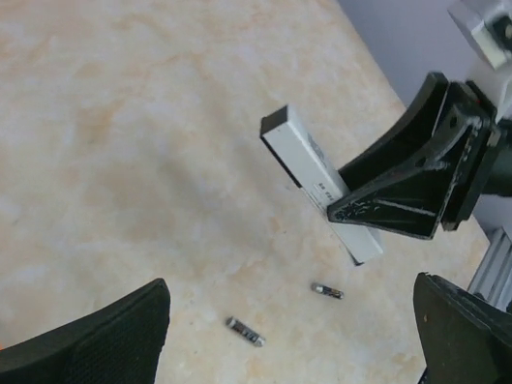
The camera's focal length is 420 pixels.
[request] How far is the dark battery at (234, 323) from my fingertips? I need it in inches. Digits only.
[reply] 10.5
